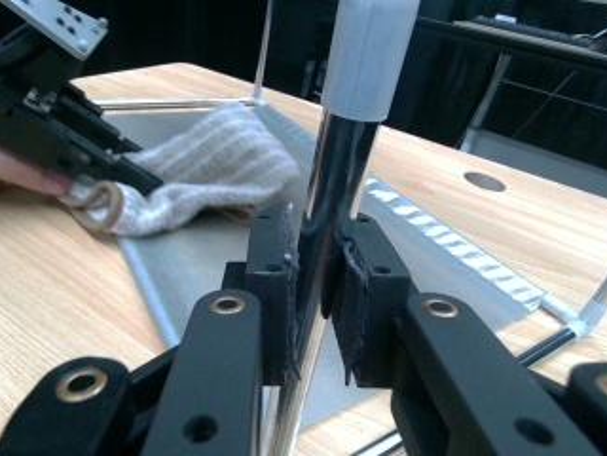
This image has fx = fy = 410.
**Question:** Is the camera closer to the surface at x=173, y=217 than to the surface at x=566, y=31?
**Answer:** Yep

**Question:** Between the surface at x=348, y=179 and the surface at x=509, y=342, which is further from where the shot was taken?
**Answer:** surface at x=509, y=342

**Question:** Camera distance of the surface at x=300, y=35 (cm)? Just the number.
**Answer:** 154.8

**Question:** How far is the surface at x=105, y=139 from me, looking through this camera (cm)? Just the number.
**Answer:** 31.2

**Question:** How far away from the viewer does the surface at x=310, y=341 sit (cm)? Just the number.
**Answer:** 9.8

**Question:** Report the point-to-point distance between the surface at x=310, y=341 and the surface at x=348, y=179. [cm] Just the number.
**Answer:** 4.0

